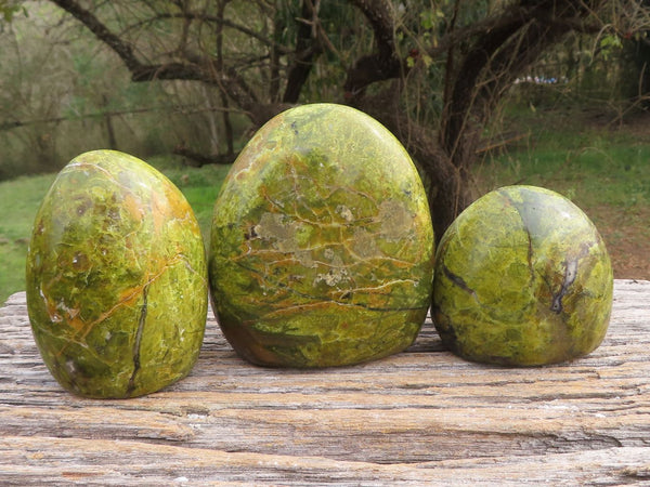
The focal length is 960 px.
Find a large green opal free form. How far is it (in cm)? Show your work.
Location: (322, 242)
Endpoints: (311, 366), (333, 104)
Span in pixels = sqrt((333 - 311)**2 + (366 - 104)**2) = 263 px
True span ~ 12.8 cm
Distance = focal length * true span / span in pixels = 960 * 12.8 / 263 = 46.7 cm
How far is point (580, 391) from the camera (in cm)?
46.5
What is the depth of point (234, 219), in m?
0.467
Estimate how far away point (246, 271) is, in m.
0.467
